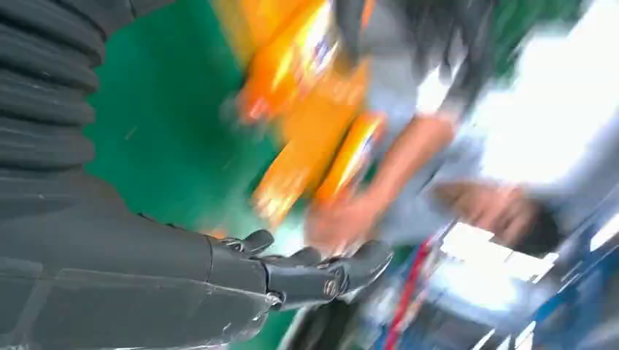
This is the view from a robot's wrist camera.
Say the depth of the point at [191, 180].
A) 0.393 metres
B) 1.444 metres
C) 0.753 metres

A) 0.393 metres

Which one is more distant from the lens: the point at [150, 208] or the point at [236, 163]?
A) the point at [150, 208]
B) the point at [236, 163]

B) the point at [236, 163]

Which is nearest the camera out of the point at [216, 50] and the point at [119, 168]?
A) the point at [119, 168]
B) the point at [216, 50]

A) the point at [119, 168]

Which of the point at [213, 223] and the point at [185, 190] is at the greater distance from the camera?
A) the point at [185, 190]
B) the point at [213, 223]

B) the point at [213, 223]

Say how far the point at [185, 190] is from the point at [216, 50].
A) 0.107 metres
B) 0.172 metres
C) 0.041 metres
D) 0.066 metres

B) 0.172 metres

